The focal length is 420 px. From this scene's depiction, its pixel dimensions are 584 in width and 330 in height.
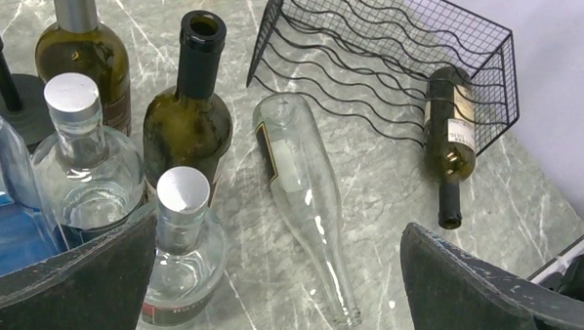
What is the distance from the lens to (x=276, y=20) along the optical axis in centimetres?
74.4

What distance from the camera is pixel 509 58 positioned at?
77.8cm

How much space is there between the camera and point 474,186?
683 mm

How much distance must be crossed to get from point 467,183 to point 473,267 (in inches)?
24.85

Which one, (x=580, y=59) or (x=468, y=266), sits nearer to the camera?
(x=468, y=266)

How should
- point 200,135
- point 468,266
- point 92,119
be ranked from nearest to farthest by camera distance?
point 468,266 < point 92,119 < point 200,135

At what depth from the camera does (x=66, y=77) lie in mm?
287

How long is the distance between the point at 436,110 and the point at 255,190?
0.31 m

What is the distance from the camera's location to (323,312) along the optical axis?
1.639 feet

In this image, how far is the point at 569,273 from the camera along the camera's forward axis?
504 mm

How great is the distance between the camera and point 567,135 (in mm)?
738

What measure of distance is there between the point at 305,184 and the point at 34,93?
35.4cm

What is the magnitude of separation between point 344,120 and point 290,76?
0.371ft

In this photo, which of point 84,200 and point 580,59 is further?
point 580,59

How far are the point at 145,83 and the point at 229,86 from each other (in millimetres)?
120

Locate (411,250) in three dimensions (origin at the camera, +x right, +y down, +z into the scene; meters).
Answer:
(0.038, 0.027, 0.134)

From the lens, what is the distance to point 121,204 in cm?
36.6

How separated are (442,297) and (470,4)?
2.800ft

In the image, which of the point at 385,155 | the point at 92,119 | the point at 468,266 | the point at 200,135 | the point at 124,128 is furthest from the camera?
the point at 385,155

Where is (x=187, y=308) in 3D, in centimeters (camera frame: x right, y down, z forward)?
(-9.0, 12.3, 35.7)

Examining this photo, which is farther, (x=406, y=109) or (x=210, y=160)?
(x=406, y=109)

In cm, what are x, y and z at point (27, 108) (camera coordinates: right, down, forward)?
(-31.7, -6.7, 50.7)

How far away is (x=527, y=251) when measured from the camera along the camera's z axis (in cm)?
64.5
